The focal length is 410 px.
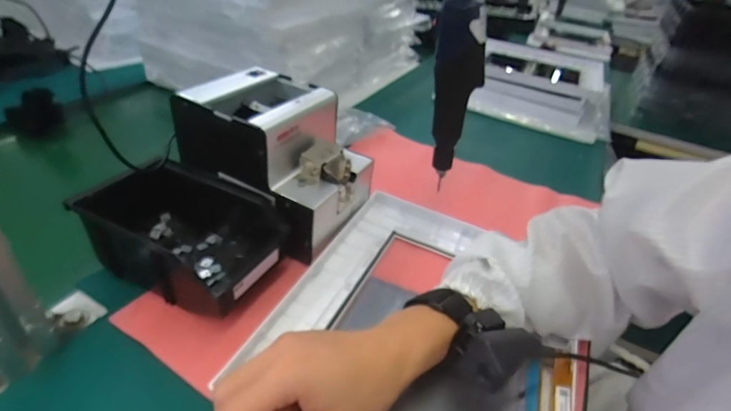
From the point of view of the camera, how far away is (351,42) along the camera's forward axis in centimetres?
73.5

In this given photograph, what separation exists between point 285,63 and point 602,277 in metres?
0.492

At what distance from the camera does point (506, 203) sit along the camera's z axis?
0.598m

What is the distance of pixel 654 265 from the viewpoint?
293 millimetres

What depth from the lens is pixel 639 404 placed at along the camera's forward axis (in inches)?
12.33

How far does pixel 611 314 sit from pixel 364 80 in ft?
2.054

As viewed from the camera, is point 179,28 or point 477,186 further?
point 179,28

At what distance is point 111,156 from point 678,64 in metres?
1.046

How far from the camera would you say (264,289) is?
397 millimetres

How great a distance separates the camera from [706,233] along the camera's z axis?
0.855 feet

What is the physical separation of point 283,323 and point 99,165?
492mm

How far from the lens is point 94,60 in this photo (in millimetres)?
813

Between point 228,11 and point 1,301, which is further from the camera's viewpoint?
point 228,11

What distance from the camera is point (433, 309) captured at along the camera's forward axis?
30.3 centimetres

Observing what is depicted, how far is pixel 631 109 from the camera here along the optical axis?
0.889m

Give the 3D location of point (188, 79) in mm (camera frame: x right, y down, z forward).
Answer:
(-311, -222, 713)

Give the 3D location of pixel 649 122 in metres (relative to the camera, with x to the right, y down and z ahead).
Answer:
(0.604, -0.177, 0.863)

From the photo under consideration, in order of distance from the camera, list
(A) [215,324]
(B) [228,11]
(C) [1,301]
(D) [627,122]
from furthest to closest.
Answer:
(D) [627,122]
(B) [228,11]
(A) [215,324]
(C) [1,301]

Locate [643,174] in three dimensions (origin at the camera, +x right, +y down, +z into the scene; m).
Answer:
(0.222, -0.025, 0.325)

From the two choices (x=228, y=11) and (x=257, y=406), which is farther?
(x=228, y=11)

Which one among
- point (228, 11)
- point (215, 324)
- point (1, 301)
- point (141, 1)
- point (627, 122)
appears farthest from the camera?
point (627, 122)

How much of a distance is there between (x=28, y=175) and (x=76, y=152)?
2.71 inches

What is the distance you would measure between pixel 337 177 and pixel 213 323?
0.184 meters
